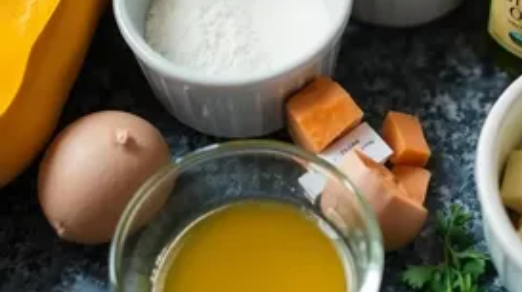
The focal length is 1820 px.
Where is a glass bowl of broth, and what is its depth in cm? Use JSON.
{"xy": [247, 268], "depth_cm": 76.0}
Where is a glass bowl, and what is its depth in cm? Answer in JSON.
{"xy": [215, 193], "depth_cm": 78.5}
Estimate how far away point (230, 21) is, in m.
0.829
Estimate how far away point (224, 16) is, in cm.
83.3
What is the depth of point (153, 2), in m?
0.843
